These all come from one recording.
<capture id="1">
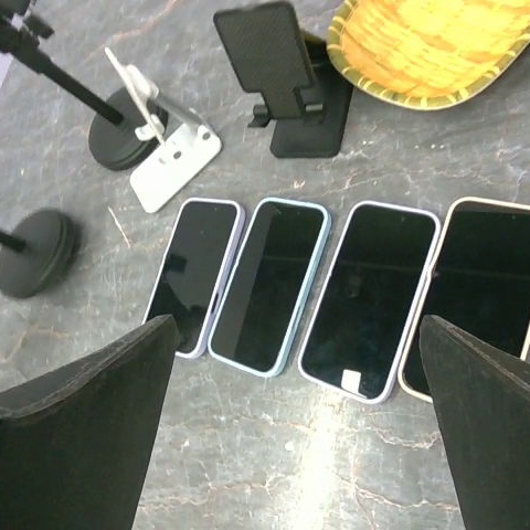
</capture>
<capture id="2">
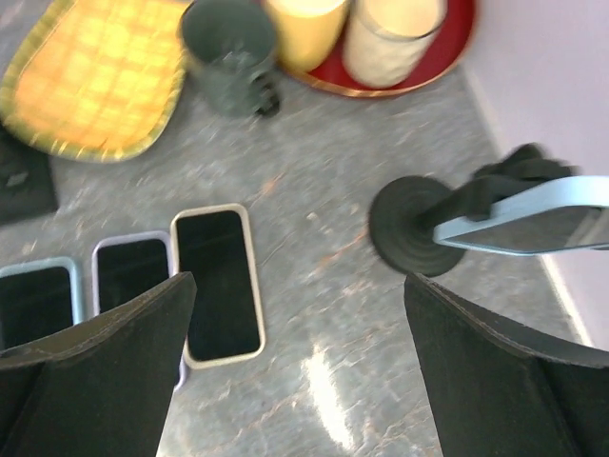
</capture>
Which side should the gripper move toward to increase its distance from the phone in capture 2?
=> right
